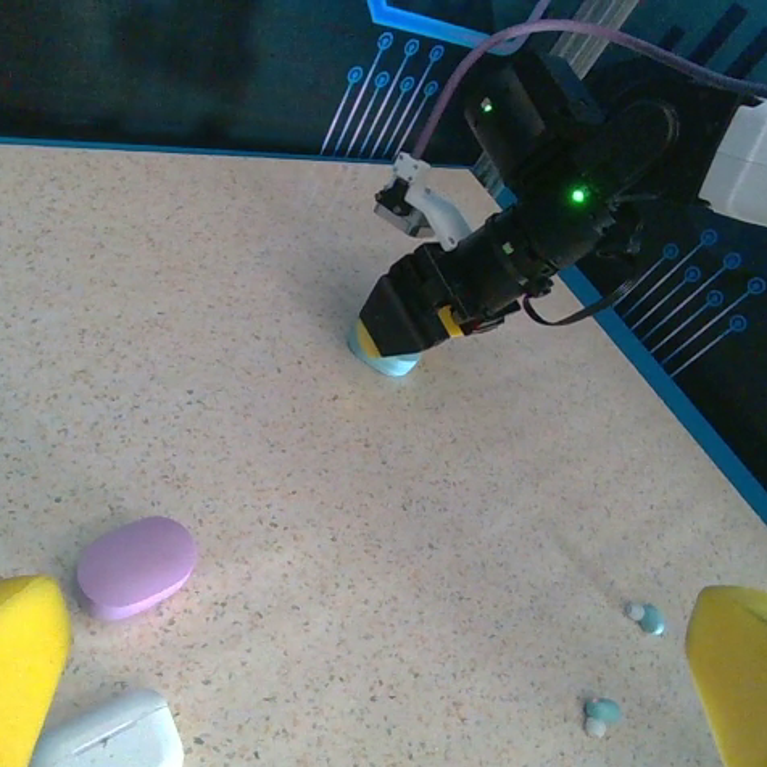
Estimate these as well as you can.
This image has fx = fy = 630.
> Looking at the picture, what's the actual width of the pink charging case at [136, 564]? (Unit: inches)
2.3
